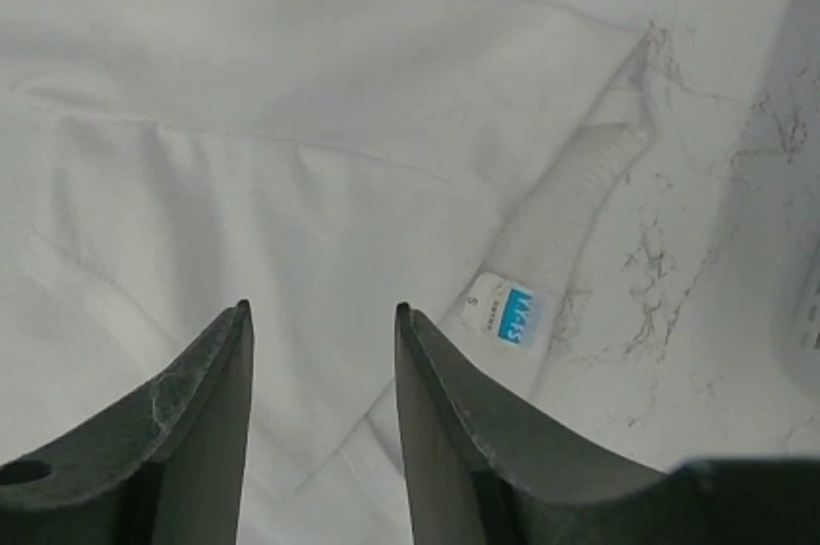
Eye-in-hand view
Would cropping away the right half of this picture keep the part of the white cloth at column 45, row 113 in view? yes
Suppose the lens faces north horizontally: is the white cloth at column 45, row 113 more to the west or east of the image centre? west
